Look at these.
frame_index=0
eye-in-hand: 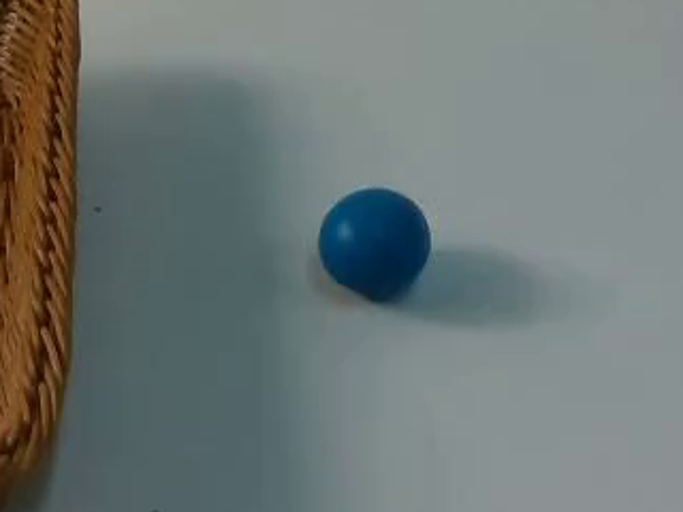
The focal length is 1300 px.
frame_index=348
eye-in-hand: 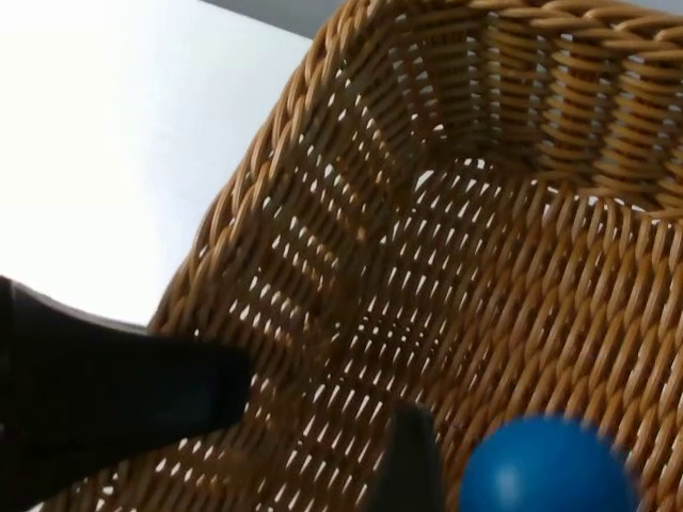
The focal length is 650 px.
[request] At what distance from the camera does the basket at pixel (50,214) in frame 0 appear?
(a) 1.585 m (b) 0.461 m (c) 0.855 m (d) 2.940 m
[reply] (b)
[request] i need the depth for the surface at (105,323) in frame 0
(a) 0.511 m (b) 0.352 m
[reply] (a)
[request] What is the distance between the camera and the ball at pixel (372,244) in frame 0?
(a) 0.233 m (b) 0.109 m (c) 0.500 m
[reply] (c)
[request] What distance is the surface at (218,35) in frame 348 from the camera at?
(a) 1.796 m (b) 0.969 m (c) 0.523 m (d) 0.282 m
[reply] (c)
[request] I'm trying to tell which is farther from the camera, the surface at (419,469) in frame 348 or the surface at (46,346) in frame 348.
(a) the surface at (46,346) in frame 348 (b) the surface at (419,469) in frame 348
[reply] (a)
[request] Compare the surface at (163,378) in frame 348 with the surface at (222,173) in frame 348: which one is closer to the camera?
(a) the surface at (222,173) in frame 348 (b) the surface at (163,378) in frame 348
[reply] (b)
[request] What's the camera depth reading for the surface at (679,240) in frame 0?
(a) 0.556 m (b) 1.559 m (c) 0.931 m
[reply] (a)
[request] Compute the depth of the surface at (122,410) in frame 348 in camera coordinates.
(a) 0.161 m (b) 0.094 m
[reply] (a)
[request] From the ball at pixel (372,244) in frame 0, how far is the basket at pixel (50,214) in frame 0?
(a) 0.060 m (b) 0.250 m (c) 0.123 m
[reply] (c)
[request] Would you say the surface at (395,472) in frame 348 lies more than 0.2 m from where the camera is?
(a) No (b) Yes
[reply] (a)
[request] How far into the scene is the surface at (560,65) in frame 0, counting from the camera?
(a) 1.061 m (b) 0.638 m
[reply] (b)
